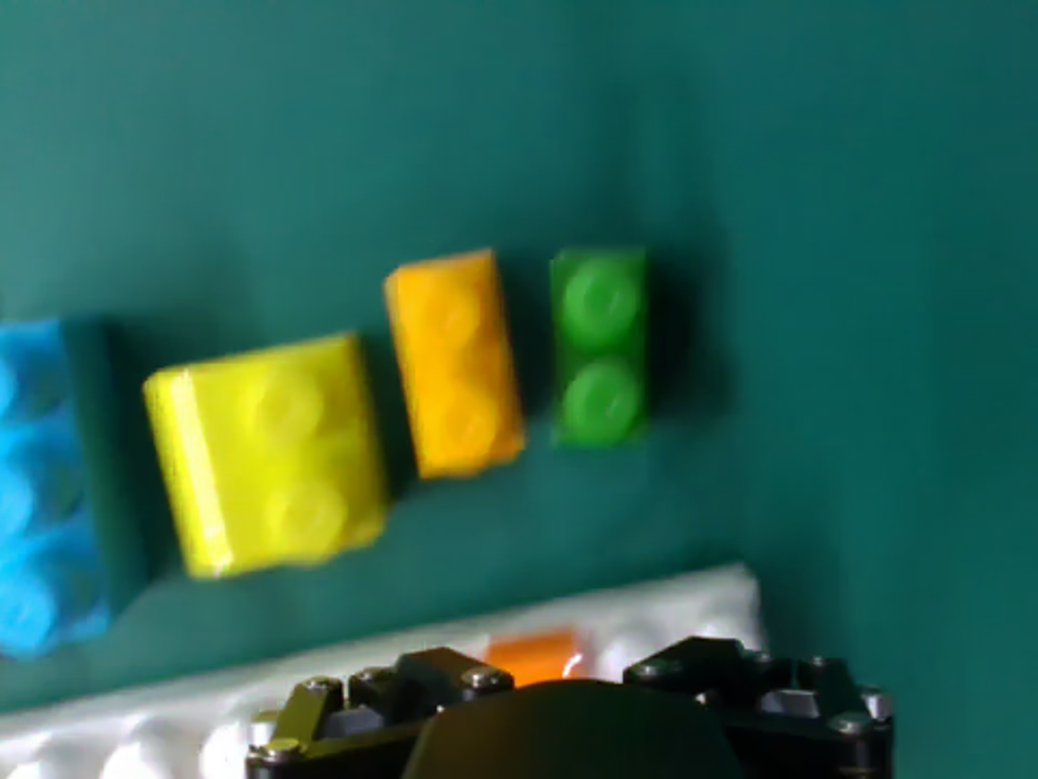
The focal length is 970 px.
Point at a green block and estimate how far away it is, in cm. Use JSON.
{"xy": [597, 273], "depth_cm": 29.3}
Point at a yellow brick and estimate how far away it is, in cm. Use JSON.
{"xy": [260, 414], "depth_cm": 27.4}
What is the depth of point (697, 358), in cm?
33.7
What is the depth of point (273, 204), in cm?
32.0
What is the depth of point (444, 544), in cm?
34.5
